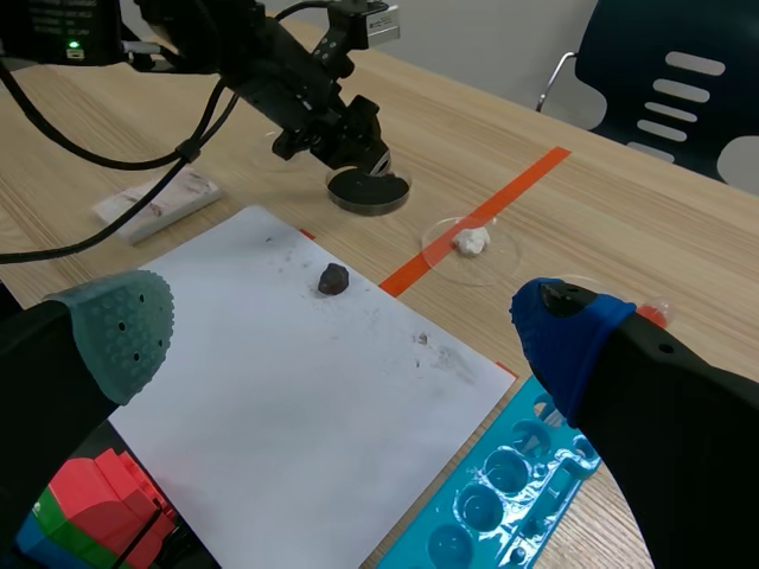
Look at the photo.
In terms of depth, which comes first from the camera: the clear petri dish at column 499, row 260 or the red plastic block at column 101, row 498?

red plastic block

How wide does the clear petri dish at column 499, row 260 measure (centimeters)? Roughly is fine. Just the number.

9

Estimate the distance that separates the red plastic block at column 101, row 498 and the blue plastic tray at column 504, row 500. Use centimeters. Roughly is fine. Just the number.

20

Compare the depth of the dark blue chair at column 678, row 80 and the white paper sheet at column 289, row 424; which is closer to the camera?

white paper sheet

